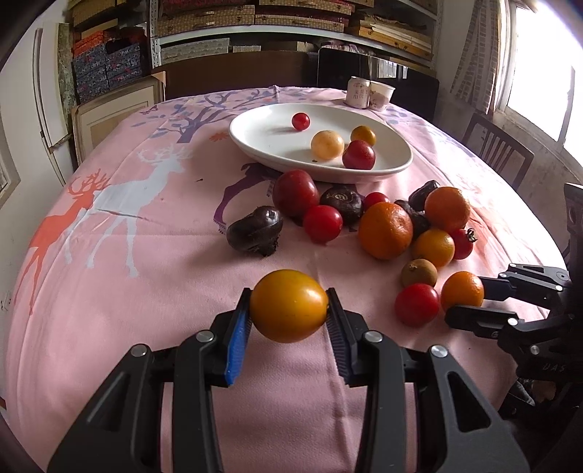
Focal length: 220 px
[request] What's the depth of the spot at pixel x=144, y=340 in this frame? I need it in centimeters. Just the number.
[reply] 11.2
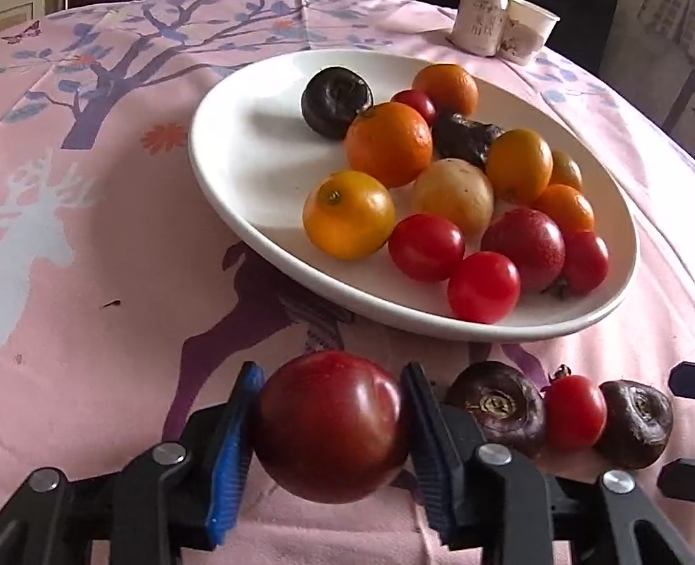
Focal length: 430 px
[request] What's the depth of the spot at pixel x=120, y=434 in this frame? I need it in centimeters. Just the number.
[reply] 12.4
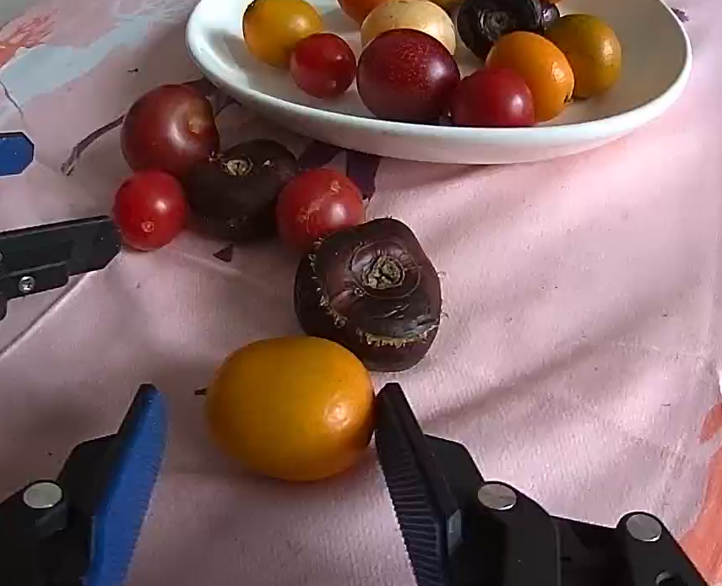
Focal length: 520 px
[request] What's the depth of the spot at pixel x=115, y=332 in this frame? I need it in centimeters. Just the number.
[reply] 15.8
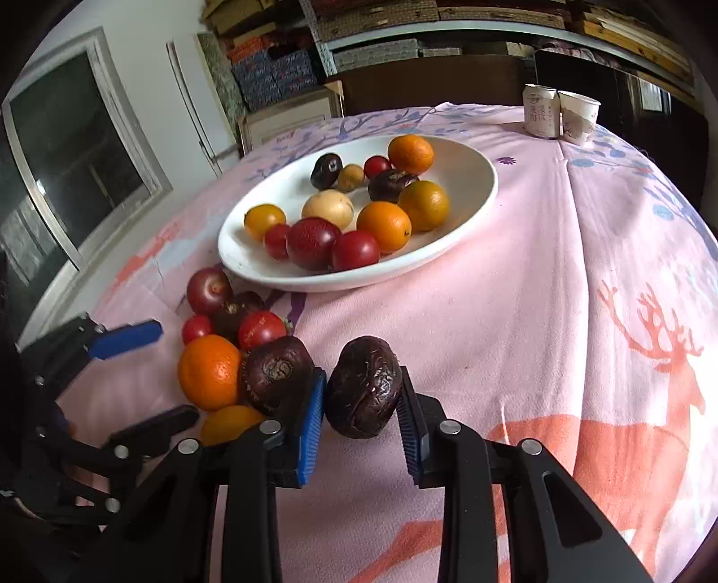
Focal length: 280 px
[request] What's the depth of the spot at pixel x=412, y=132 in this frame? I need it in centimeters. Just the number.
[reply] 40.7
